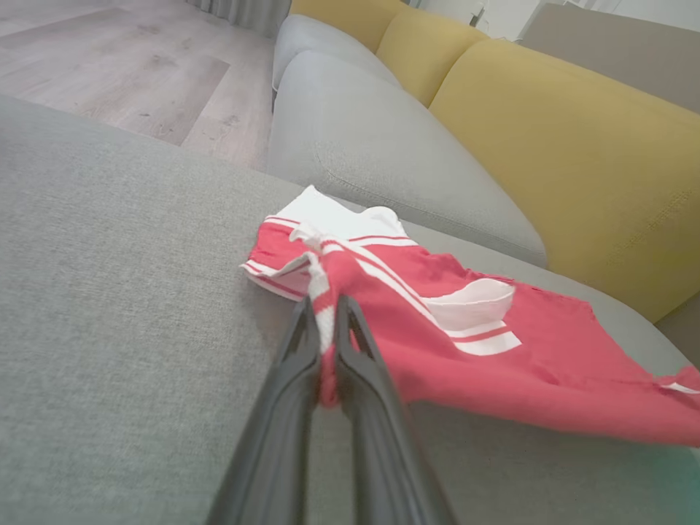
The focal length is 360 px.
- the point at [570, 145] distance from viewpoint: 0.86 m
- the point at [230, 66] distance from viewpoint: 1.97 m
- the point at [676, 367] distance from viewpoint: 0.48 m
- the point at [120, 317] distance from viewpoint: 0.18 m
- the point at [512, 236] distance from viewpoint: 0.71 m
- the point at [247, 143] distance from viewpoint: 1.32 m
